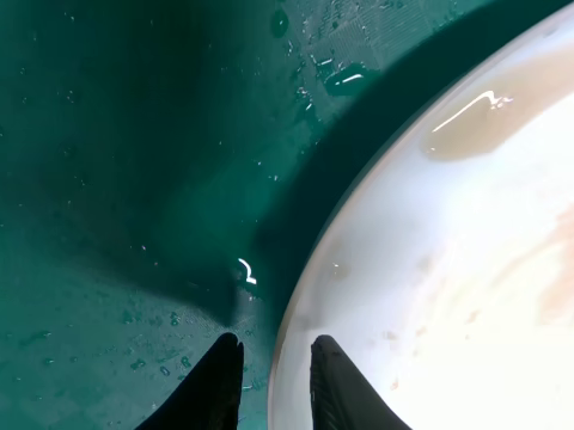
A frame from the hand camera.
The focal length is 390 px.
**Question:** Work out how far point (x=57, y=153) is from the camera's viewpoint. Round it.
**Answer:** 8 cm

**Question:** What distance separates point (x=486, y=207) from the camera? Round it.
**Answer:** 10 cm

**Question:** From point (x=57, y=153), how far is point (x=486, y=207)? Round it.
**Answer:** 10 cm

